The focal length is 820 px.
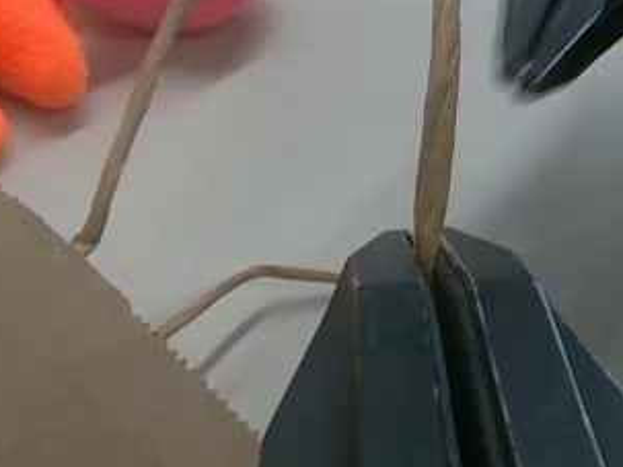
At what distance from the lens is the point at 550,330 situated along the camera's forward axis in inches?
2.81

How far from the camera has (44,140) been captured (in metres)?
0.305

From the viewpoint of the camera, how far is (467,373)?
69 mm

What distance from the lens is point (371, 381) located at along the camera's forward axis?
6.7 cm

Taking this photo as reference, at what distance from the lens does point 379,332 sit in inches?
2.82

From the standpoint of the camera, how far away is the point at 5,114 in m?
0.310

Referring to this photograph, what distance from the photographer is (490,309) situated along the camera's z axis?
0.073 m

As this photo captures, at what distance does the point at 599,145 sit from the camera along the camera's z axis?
12.97 inches

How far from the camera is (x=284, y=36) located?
0.357m
